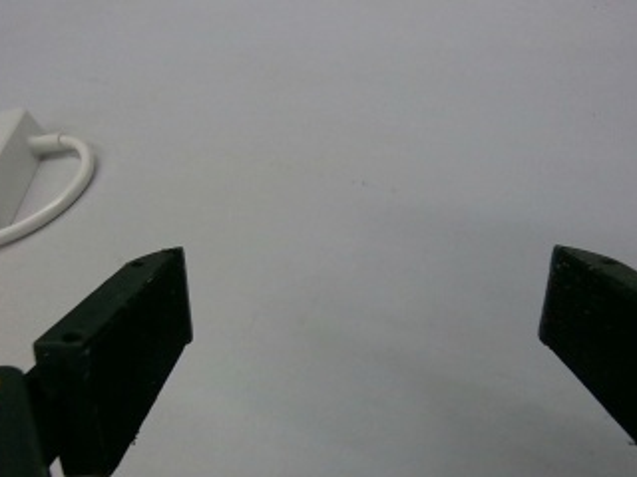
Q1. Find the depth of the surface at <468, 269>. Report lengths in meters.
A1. about 0.162 m

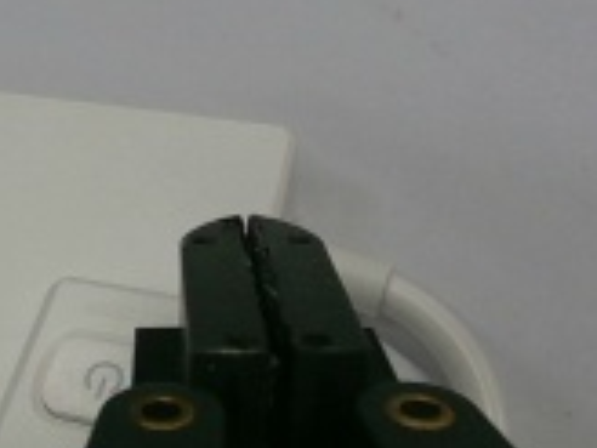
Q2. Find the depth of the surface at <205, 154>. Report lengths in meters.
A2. about 0.145 m

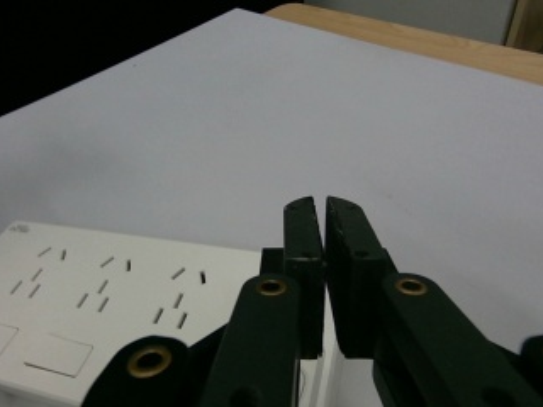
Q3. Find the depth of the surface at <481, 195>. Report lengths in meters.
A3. about 0.219 m

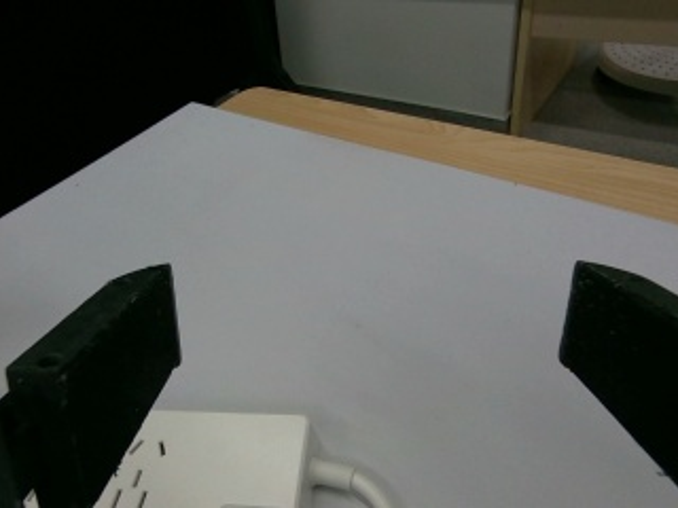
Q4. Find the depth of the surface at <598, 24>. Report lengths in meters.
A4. about 1.145 m

